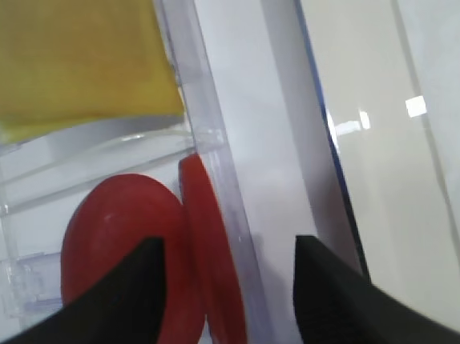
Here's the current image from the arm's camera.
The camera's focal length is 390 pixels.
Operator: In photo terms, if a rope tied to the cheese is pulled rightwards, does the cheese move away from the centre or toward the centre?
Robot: toward the centre
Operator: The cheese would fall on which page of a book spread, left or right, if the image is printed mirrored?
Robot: right
